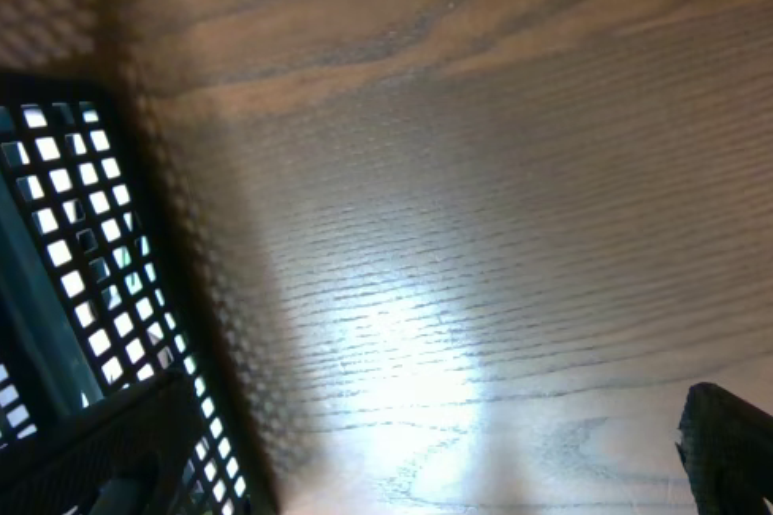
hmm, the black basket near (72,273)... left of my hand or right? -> left
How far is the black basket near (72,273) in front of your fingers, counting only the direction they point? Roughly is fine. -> approximately 91 millimeters
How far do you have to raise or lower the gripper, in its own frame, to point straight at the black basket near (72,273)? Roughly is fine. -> down 22 millimeters
